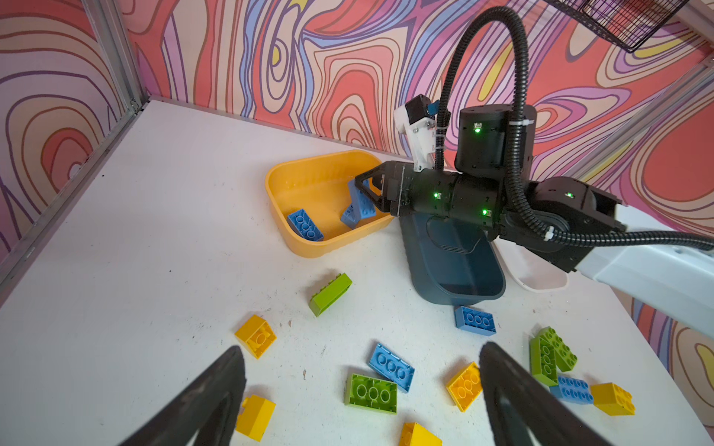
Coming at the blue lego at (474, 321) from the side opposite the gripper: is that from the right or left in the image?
right
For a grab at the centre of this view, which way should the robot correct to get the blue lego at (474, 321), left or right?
right
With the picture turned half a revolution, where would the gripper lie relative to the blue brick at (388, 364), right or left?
right
